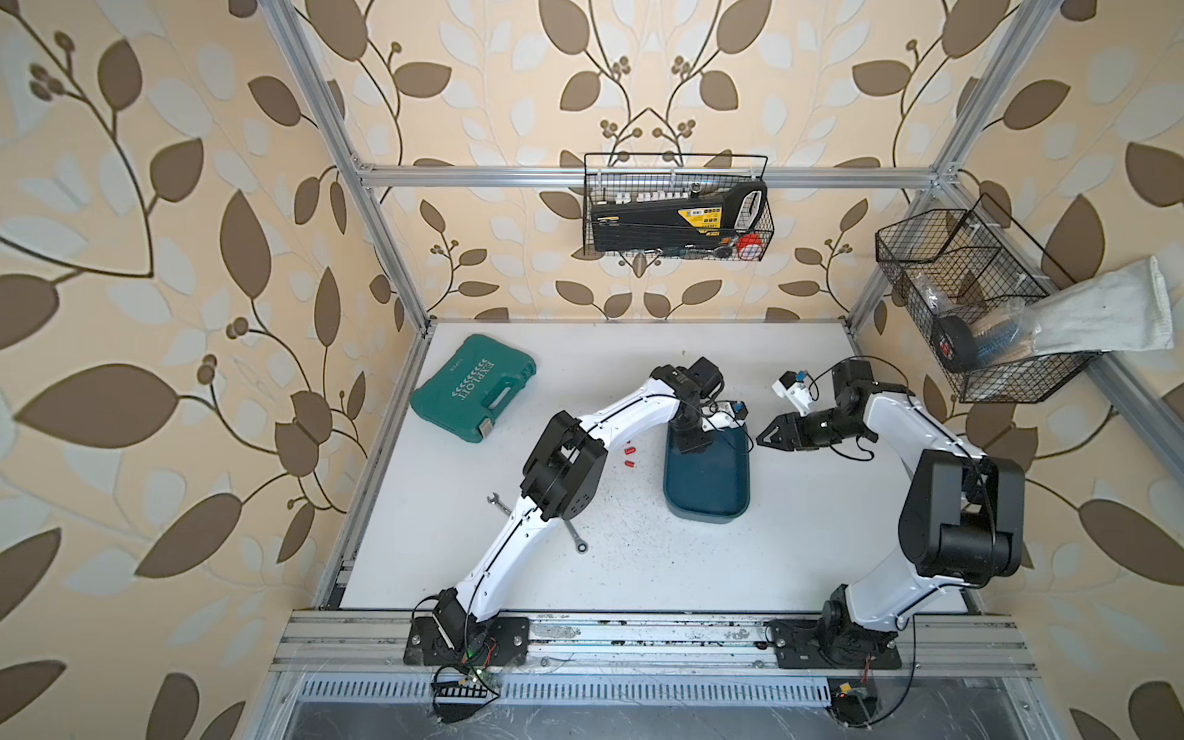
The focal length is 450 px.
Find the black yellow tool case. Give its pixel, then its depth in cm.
(647, 226), 84.8 cm
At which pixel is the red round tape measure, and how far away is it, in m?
(750, 246), 0.881 m
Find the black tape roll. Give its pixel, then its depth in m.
(953, 342), 0.679 m
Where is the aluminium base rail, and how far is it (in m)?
(560, 649), 0.756 m
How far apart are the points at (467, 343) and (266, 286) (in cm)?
45.7
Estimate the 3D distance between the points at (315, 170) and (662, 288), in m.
0.786
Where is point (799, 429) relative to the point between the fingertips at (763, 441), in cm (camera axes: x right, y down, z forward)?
3.1, -3.6, -9.4
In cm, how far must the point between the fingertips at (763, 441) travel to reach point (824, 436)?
13.3
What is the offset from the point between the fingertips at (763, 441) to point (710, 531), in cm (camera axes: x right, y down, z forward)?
-10.9, 17.1, -2.0
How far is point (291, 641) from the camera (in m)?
0.773
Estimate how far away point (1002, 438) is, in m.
0.808
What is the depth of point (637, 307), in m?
1.236
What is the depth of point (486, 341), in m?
1.145
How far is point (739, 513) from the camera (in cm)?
83.6
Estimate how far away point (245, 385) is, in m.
0.687
